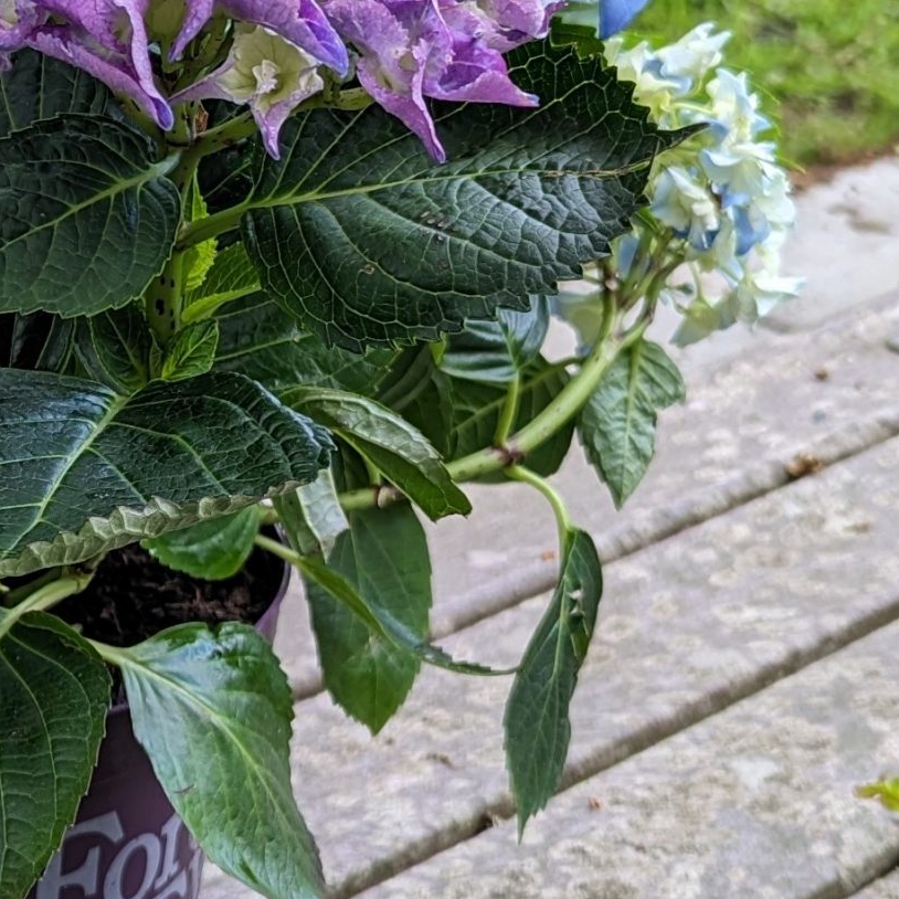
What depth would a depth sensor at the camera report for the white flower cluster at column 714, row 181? The distance from the camera to the white flower cluster at column 714, row 181 comes out to 115.0 cm.
